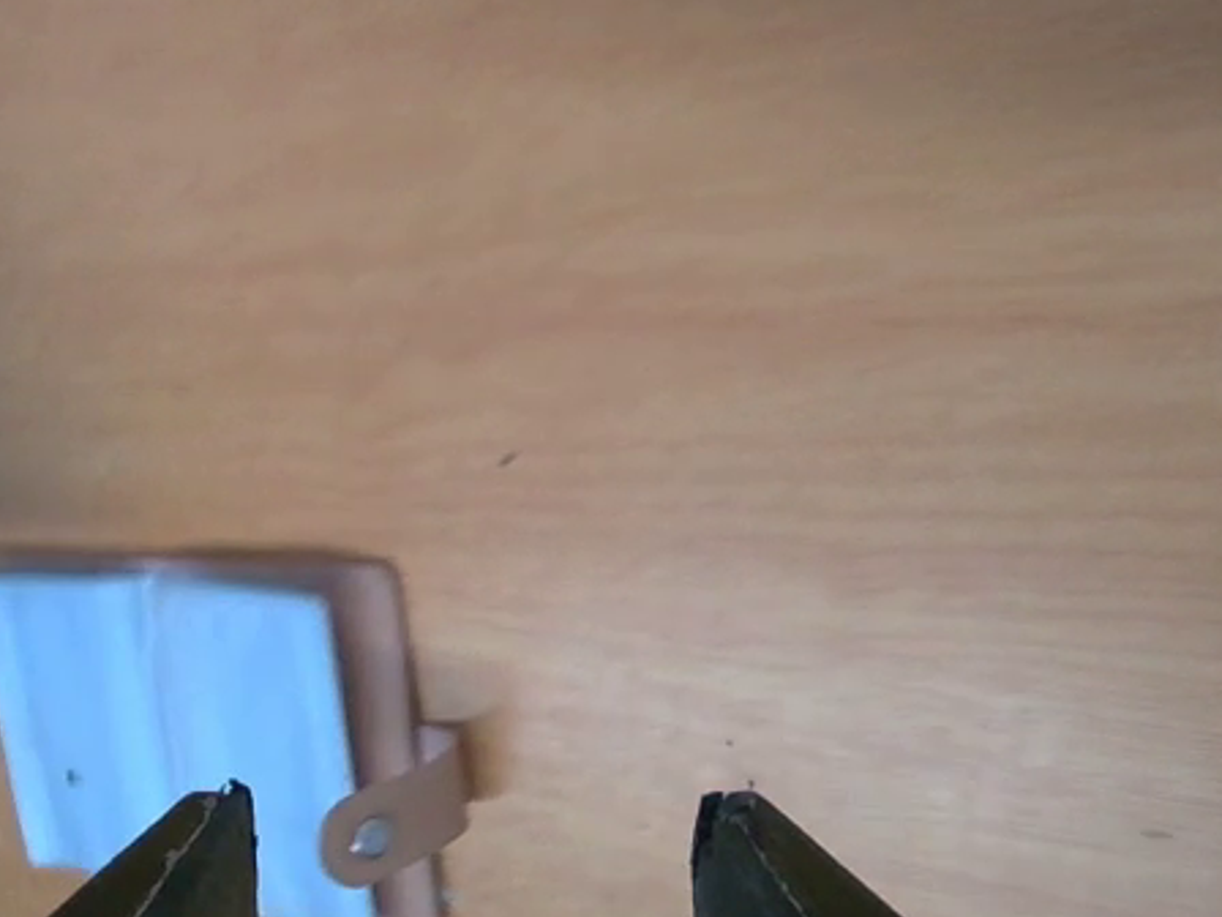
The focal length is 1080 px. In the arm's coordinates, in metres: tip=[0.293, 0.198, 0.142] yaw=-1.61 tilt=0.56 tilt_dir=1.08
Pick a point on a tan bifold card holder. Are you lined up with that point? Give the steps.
Tan bifold card holder: at (156, 672)
Where the gripper would land: (811, 511)
Offset right in the image ≈ -0.170 m
Offset up in the image ≈ -0.066 m
Image right, in the arm's axes = (cos(yaw), sin(yaw)) = (cos(-1.61), sin(-1.61)) = (-0.039, -0.999)
Image up, in the arm's axes = (-sin(yaw), cos(yaw)) = (0.999, -0.039)
Move = offset right × image right + offset up × image up = -0.170 × (-0.039, -0.999) + (-0.066) × (0.999, -0.039) = (-0.059, 0.172) m
Goal = tip + move = (0.293, 0.198) + (-0.059, 0.172) = (0.234, 0.370) m
Length of the move = √((-0.059)² + 0.172²) = 0.182 m
Lined up (within 0.02 m)? 0.182 ≥ 0.02, so no
